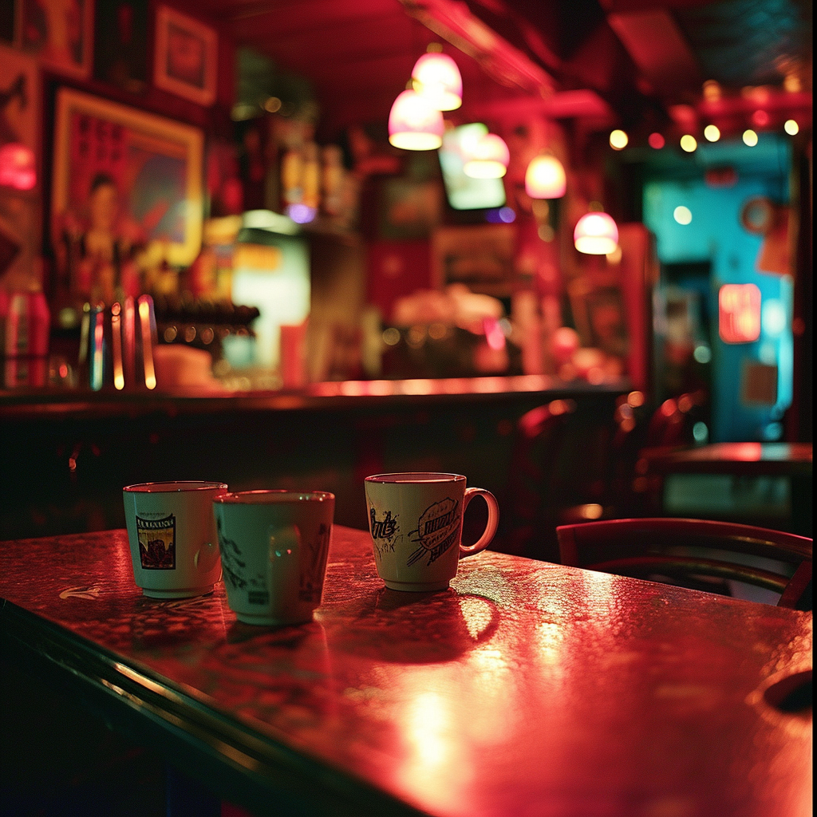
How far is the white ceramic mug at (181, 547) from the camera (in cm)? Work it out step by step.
Edge pixels: (175, 481), (175, 598)
Physical size ~ 10.6 cm
Size in the image = 598 - 481 = 117 px
Focal length ~ 880 px
Distance from the camera = focal length * physical size / size in the image = 880 * 10.6 / 117 = 79.7 cm
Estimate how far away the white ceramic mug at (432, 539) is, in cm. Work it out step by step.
Edge pixels: (367, 515), (499, 515)
Physical size ~ 12.4 cm
Size in the image = 499 - 367 = 132 px
Distance from the camera = focal length * physical size / size in the image = 880 * 12.4 / 132 = 82.7 cm
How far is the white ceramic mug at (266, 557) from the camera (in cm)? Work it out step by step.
Edge pixels: (273, 489), (273, 625)
Physical size ~ 10.8 cm
Size in the image = 625 - 489 = 136 px
Distance from the camera = focal length * physical size / size in the image = 880 * 10.8 / 136 = 69.9 cm
